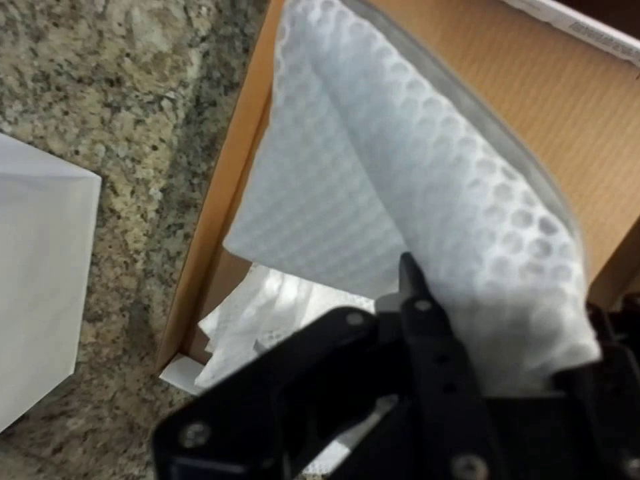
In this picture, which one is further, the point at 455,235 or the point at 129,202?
the point at 129,202

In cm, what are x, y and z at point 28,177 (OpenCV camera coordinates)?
(-22.8, -4.9, 39.9)

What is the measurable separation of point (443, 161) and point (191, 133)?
328 mm

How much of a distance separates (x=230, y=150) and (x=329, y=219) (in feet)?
0.727

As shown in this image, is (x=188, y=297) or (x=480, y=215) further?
(x=188, y=297)

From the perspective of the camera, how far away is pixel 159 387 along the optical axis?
0.512m

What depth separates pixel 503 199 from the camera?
11.4 centimetres

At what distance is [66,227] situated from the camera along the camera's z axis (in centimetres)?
42.2

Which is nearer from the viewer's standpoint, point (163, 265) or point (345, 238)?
point (345, 238)

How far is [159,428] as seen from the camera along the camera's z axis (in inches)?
3.46

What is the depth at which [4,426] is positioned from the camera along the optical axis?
1.508 ft

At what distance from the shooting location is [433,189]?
0.124 m

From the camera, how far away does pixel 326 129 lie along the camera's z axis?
6.05 inches

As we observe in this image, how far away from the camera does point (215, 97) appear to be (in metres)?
0.397

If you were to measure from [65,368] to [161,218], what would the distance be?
8.01 inches

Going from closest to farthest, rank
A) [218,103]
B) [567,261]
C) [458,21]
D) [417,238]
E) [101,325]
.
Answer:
[567,261] → [417,238] → [458,21] → [218,103] → [101,325]

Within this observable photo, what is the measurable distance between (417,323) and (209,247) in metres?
0.333

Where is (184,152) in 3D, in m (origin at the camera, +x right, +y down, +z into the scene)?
(-0.113, -0.074, 0.420)

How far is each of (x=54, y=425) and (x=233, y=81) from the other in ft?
1.242

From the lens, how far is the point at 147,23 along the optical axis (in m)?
0.390

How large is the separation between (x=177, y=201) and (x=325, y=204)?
0.981 ft

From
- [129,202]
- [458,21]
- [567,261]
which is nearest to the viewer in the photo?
[567,261]

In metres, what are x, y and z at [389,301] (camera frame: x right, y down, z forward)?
(0.019, 0.017, 0.132)
